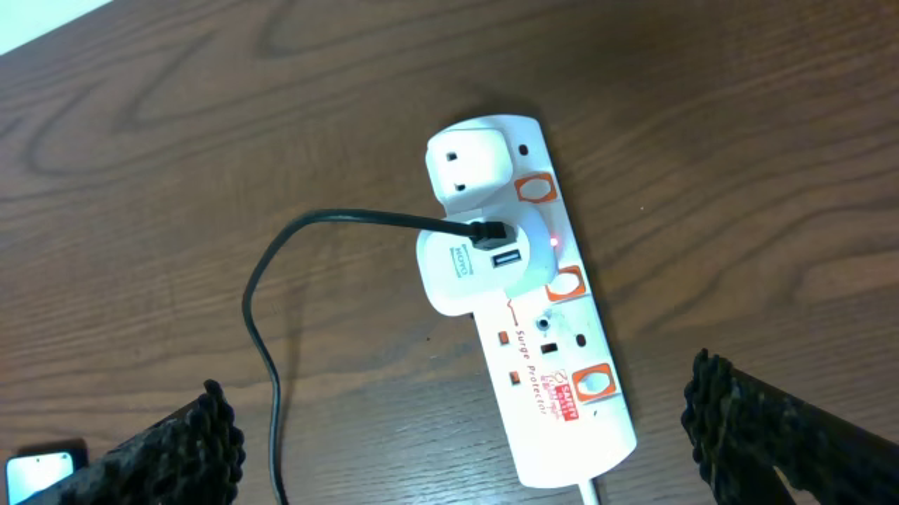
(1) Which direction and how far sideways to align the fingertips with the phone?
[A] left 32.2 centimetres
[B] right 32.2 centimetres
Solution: A
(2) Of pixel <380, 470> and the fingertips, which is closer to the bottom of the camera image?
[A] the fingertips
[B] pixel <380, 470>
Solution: B
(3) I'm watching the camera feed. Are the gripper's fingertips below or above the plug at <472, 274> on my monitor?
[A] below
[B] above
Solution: A
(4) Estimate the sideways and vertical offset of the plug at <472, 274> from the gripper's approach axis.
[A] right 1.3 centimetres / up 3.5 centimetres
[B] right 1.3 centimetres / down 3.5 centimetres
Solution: B
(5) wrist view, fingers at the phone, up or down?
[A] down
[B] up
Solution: A
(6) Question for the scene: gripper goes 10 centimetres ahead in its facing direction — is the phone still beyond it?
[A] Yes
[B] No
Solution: A
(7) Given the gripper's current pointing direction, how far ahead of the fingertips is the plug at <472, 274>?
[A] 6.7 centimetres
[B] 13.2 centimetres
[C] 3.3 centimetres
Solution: B
